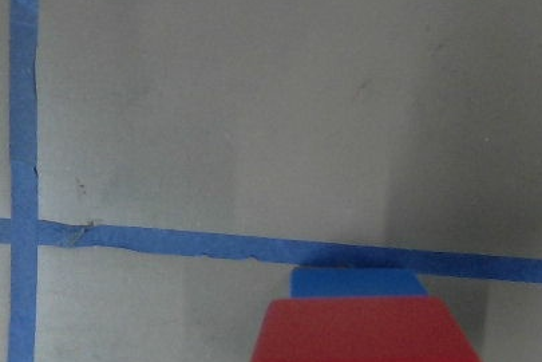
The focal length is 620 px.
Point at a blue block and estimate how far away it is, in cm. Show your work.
Location: (357, 284)
Edges: (291, 282), (420, 282)
Span in pixels = 420 - 291 = 129 px
Actual span ≈ 4.7 cm
Depth = focal length × actual span / span in pixels = 620 × 4.7 / 129 = 22.6 cm
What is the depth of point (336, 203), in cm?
24.0
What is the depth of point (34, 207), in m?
0.235
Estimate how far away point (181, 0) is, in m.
0.224
